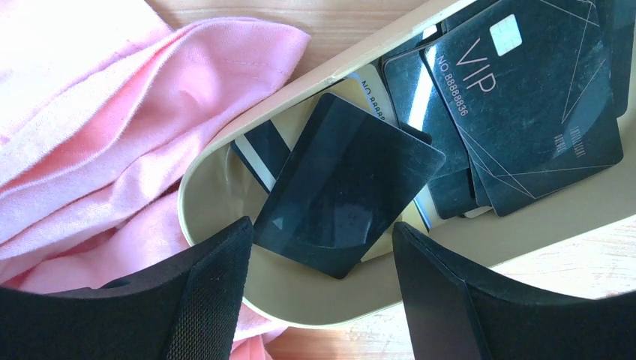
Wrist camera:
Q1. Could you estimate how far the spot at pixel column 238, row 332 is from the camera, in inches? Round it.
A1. 6

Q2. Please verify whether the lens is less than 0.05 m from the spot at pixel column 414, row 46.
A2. no

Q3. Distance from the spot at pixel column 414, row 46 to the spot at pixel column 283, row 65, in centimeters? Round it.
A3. 5

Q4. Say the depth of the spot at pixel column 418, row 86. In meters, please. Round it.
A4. 0.12

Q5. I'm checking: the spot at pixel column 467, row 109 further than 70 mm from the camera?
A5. yes

